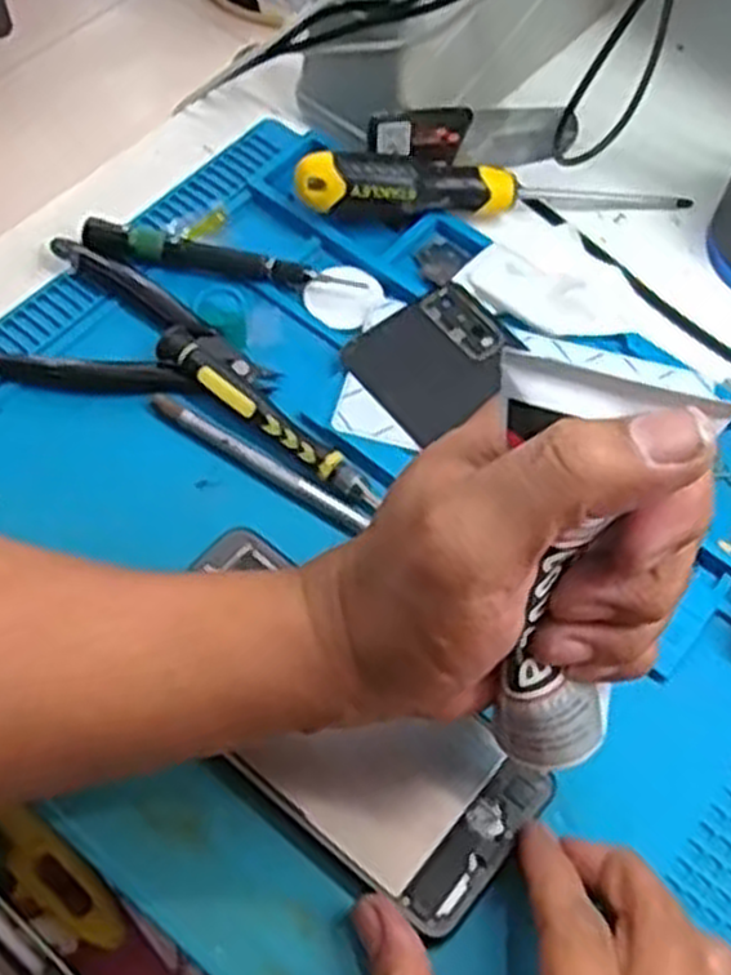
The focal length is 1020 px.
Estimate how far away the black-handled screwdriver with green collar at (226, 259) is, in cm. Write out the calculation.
Endpoints: (80, 232), (372, 287)
True size: about 13.6 cm
Apparent size = sqrt((372 - 80)^2 + (287 - 232)^2) = 297 px
Depth = focal length * true size / apparent size = 1020 * 13.6 / 297 = 46.7 cm
